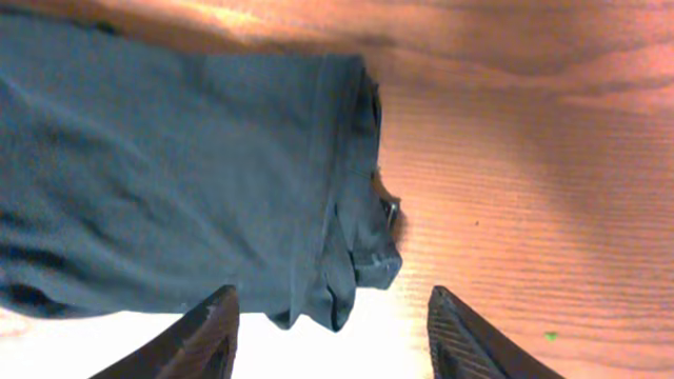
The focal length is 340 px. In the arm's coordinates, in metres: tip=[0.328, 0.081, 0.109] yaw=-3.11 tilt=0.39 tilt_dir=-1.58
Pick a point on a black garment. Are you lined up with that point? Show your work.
Black garment: at (187, 163)
Spot straight below the gripper: (331, 244)
Error right in the picture: about -0.072 m
Error up in the picture: about 0.043 m
Picture right, in the arm's axes = (cos(yaw), sin(yaw)) = (cos(-3.11), sin(-3.11)) = (-1.000, -0.032)
Picture up, in the arm's axes = (-sin(yaw), cos(yaw)) = (0.032, -1.000)
Move = error right * picture right + error up * picture up = -0.072 * (-1.000, -0.032) + 0.043 * (0.032, -1.000) = (0.073, -0.041) m
Goal = tip + move = (0.328, 0.081) + (0.073, -0.041) = (0.401, 0.040) m
Distance to move = sqrt(0.073^2 + (-0.041)^2) = 0.084 m
Lined up (within 0.02 m)? 0.084 >= 0.02, so no
